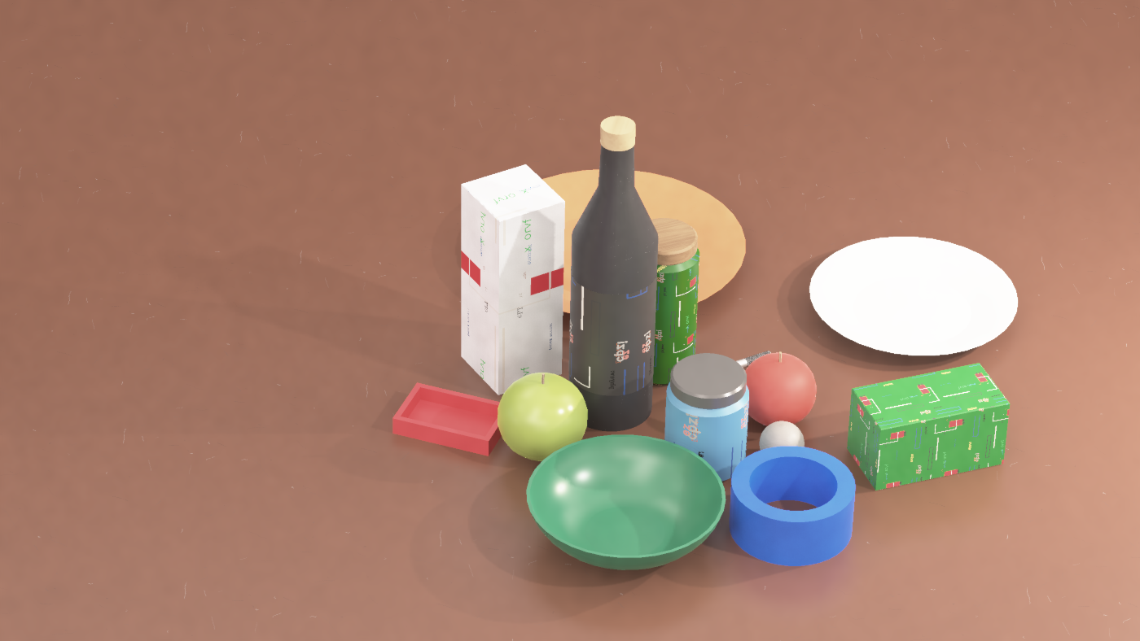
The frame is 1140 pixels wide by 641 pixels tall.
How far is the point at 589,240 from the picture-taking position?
10.109 feet

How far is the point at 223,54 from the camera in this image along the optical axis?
3704 millimetres

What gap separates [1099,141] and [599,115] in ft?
1.67

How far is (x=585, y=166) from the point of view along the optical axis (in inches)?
139.42

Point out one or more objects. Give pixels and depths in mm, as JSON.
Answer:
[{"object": "tray", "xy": [449, 419], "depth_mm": 3191}]

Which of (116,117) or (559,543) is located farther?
(116,117)

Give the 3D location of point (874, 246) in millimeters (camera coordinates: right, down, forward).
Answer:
(292, -71, 3399)

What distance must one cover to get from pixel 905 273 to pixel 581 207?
12.81 inches

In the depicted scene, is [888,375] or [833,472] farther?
[888,375]

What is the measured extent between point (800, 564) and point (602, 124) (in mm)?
414

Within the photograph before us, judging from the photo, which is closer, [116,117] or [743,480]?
[743,480]

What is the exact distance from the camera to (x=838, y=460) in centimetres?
307.7

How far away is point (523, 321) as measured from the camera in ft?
10.48

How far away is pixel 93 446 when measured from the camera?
315.4cm

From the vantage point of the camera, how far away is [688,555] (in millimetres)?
3044

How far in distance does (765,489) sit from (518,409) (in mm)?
227

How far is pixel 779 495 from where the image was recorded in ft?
10.18

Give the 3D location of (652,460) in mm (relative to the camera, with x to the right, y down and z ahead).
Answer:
(72, 122, 3105)
